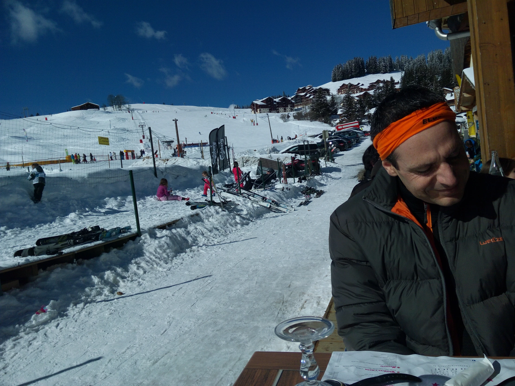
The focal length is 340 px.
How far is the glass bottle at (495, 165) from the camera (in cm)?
321.5
